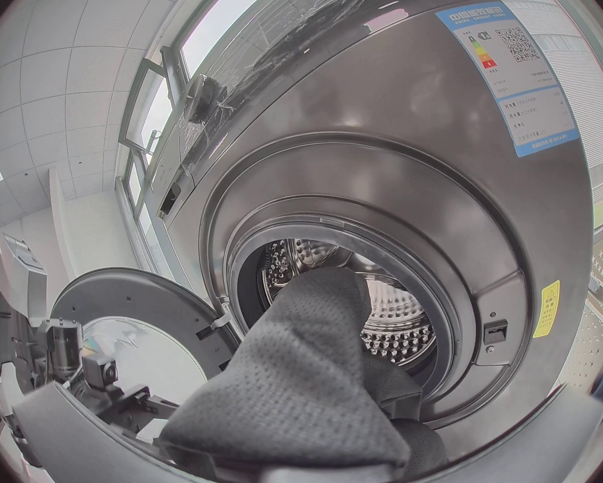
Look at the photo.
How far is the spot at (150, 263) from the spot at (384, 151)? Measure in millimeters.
3708 mm
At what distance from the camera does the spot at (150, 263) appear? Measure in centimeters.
265.8 cm
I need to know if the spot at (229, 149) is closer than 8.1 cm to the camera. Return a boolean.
false
